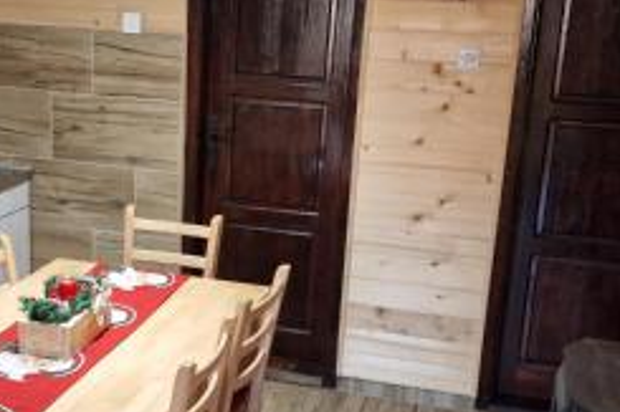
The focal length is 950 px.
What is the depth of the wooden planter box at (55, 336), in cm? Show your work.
Opposite edges: (16, 341), (104, 328)
Physical size ≈ 24.3 cm
Size in pixels = √((104 - 16)² + (341 - 328)²) = 89 px
Depth = focal length · physical size / size in pixels = 950 · 24.3 / 89 = 259.4 cm
